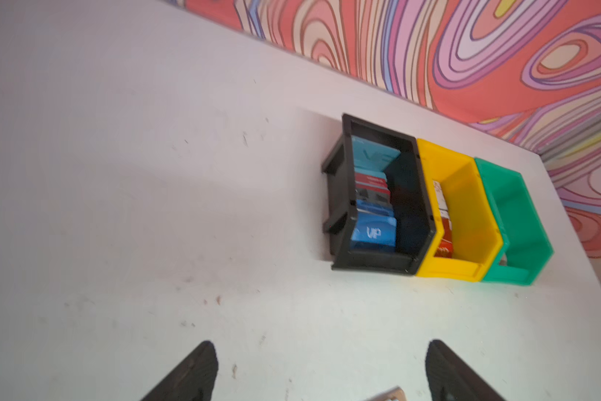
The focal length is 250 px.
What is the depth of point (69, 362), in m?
0.195
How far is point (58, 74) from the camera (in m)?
0.276
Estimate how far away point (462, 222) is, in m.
0.393
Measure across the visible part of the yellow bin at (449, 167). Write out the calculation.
Real span ≈ 18.2 cm
Edge pixels: (459, 279), (460, 153)
Span in the image = √((460 − 459)² + (279 − 153)²) = 126 px
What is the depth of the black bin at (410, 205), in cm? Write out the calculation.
Real span ≈ 18.1 cm
Edge pixels: (377, 125), (380, 271)
Span in the image = √((380 − 377)² + (271 − 125)²) = 146 px
Depth = focal length × real span ÷ span in the image = 250 × 18.1 ÷ 146 = 31.0 cm
